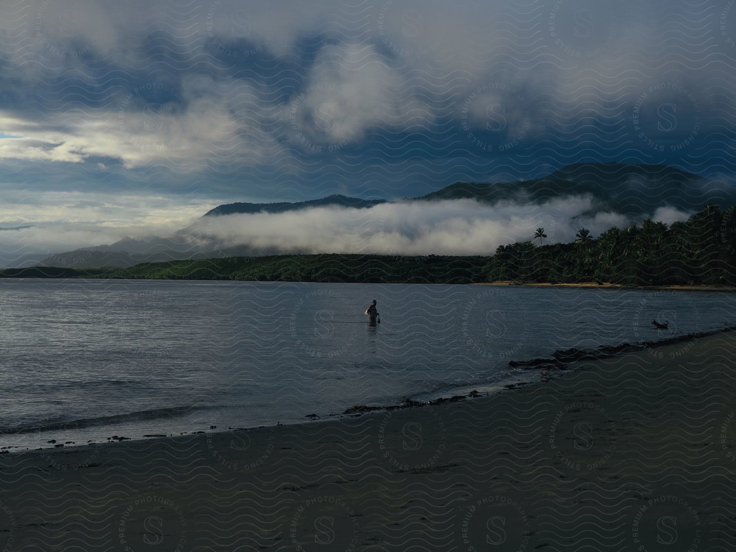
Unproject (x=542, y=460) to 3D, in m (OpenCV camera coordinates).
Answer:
(3.20, 3.38, 9.59)

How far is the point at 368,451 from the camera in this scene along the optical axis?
416 inches

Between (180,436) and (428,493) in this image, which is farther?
(180,436)

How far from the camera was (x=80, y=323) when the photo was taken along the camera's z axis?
169 feet

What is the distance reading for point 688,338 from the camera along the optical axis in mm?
31844

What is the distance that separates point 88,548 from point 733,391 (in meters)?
16.7

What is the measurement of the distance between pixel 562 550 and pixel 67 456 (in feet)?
31.5

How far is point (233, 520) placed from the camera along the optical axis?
24.0 feet

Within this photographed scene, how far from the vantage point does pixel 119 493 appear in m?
8.48

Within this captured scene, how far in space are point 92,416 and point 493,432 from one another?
1147cm

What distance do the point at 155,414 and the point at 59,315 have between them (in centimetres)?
5622

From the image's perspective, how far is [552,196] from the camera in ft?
108

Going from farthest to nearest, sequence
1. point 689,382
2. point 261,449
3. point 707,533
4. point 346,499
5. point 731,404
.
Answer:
1. point 689,382
2. point 731,404
3. point 261,449
4. point 346,499
5. point 707,533

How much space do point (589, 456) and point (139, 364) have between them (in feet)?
74.4

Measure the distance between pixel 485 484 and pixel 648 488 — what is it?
2464mm

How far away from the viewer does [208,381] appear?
21.2m

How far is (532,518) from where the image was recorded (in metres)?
7.04

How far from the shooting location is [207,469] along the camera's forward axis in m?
9.69

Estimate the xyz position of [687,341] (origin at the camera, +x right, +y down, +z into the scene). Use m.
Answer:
(18.79, 3.83, 30.67)

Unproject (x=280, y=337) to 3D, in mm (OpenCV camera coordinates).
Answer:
(-6500, 4613, 38844)

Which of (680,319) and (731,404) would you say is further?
(680,319)

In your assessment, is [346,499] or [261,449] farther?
[261,449]

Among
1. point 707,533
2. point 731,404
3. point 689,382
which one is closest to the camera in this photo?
point 707,533
